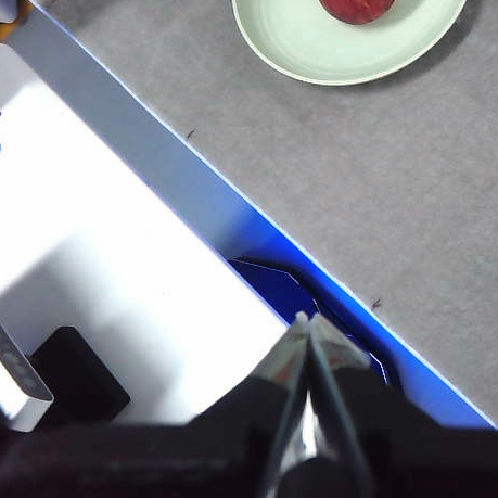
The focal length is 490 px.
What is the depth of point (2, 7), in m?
1.531
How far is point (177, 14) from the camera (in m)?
0.463
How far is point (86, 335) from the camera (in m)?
0.409
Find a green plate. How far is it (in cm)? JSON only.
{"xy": [334, 42], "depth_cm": 42.4}
